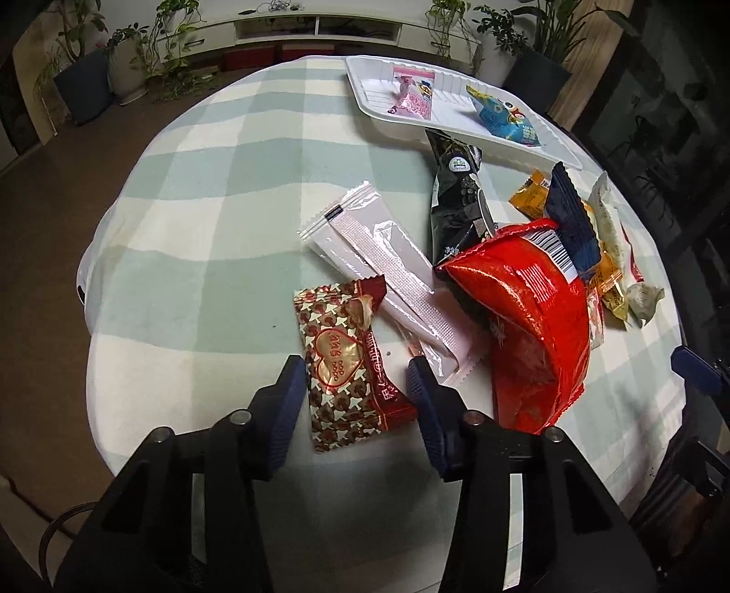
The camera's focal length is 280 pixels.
Input: What depth would a depth sensor at the camera report for the checked tablecloth at <219, 192>? A rough figure will do. Say it as you would aloud.
Output: one hundred fifty-four millimetres
Input: What's the depth to the point at <322, 62>? A rough figure will do. Say it as you would aloud.
Output: three hundred millimetres
Input: Point to a blue packet.
Output: <502, 116>
Input: Tell me how far into the scene the black packet at <456, 195> sits, measured from the camera. A rough figure will do. Say it as you would aloud.
Output: one hundred fifty-six millimetres
